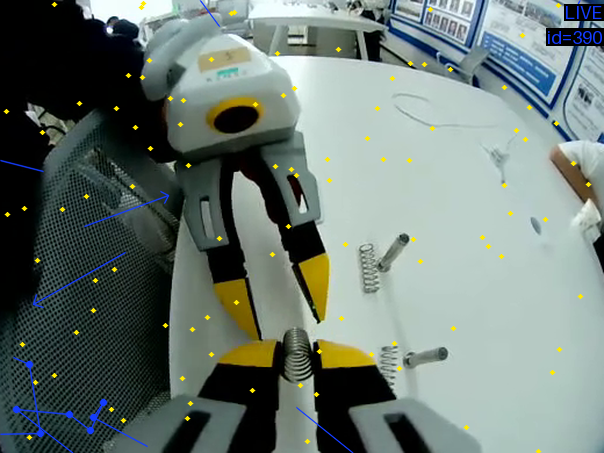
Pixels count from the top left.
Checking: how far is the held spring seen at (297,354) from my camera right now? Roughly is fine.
11 centimetres
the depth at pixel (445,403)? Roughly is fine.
17 centimetres
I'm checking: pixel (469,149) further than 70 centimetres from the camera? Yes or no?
no
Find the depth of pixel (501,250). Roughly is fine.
28 centimetres
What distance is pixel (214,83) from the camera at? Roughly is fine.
9 centimetres
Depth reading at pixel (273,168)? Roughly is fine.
15 centimetres
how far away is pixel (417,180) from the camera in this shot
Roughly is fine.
34 centimetres
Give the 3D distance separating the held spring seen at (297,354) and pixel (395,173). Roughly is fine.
31 centimetres
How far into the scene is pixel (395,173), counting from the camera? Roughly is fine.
34 centimetres
